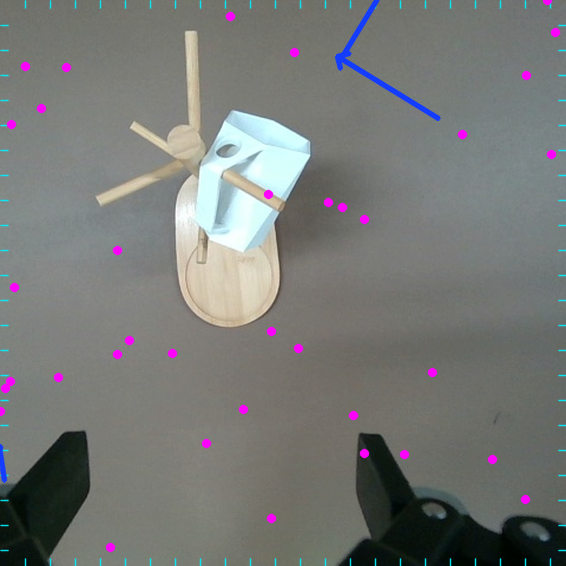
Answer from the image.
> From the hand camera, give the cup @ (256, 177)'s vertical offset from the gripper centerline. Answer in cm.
13.4 cm up
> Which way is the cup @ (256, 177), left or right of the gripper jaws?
right
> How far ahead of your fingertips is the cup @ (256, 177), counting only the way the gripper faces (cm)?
22.2 cm
